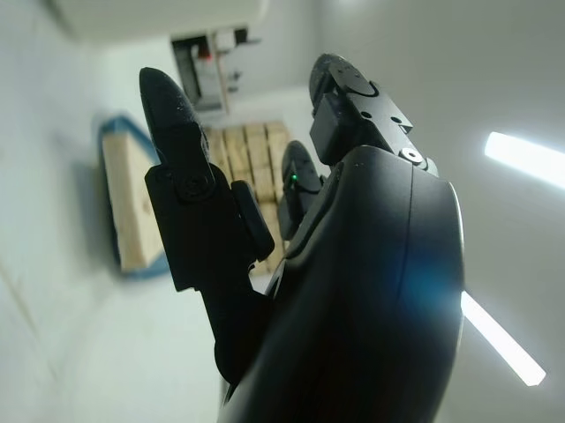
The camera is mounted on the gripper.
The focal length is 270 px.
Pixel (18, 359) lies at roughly 12.4 centimetres from the camera.
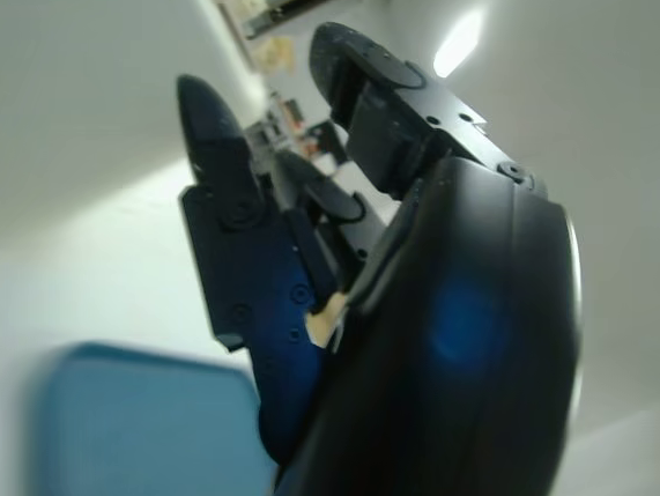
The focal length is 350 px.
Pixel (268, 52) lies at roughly 207.9 centimetres from the camera.
